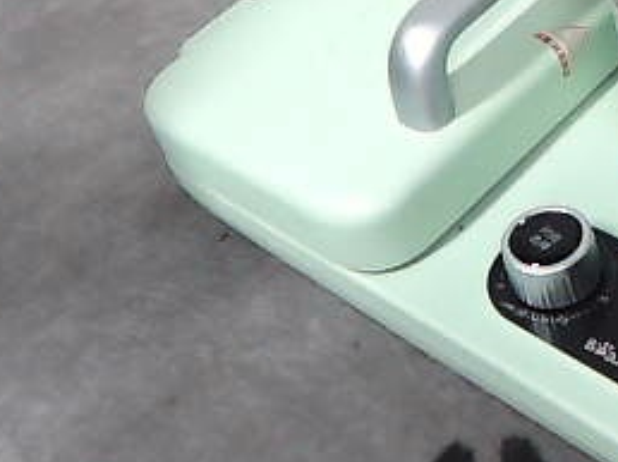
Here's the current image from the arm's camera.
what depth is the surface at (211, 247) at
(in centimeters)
Approximately 54.3 cm.
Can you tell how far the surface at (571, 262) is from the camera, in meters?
Somewhere near 0.359 m.
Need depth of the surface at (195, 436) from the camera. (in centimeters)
Somewhere near 46.5 cm.
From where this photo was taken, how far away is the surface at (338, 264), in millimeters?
About 426 mm.
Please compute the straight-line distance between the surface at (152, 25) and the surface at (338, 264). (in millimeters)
Best guess: 336 mm.
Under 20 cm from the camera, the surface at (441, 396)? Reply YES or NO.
NO.
